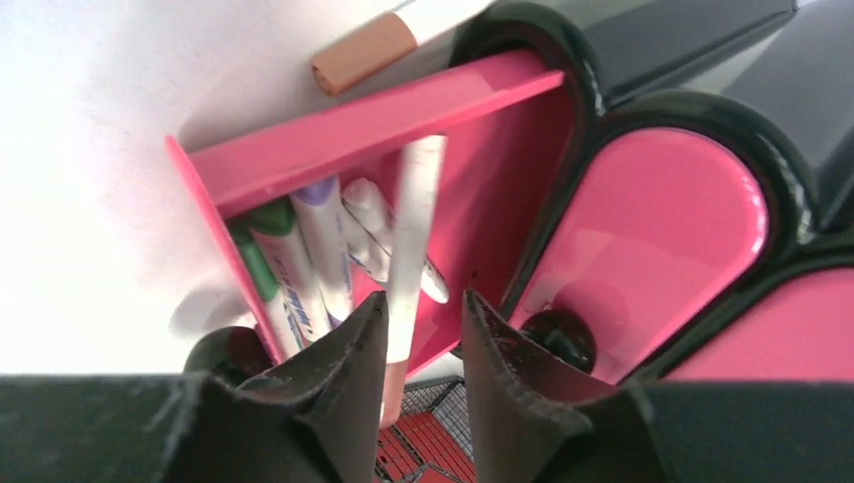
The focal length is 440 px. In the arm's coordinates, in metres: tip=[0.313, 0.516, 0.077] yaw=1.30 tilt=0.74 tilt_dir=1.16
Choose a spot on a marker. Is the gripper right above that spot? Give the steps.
Marker: pixel (271, 220)
Where the gripper would land: (407, 280)
Gap right in the picture ≈ -0.029 m
Gap up in the picture ≈ 0.045 m
Picture right, in the arm's axes = (cos(yaw), sin(yaw)) = (cos(1.30), sin(1.30)) = (0.267, 0.964)
Picture up, in the arm's axes = (-sin(yaw), cos(yaw)) = (-0.964, 0.267)
Move = gap right × picture right + gap up × picture up = -0.029 × (0.267, 0.964) + 0.045 × (-0.964, 0.267) = (-0.051, -0.016) m
Target = tip + move = (0.313, 0.516) + (-0.051, -0.016) = (0.262, 0.500) m
Length of the move = √((-0.051)² + (-0.016)²) = 0.053 m
Lined up (within 0.02 m)? 0.053 ≥ 0.02, so no
